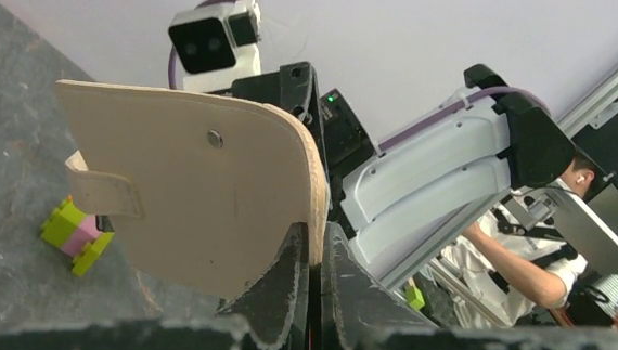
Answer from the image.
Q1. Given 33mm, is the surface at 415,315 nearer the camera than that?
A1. No.

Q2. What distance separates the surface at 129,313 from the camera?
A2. About 424mm.

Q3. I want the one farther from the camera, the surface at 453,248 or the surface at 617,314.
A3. The surface at 617,314.

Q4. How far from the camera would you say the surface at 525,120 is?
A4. About 425mm.

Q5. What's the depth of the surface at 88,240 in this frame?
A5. About 418mm.

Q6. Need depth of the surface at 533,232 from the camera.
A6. About 1209mm.

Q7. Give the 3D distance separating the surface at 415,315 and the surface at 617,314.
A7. About 3594mm.

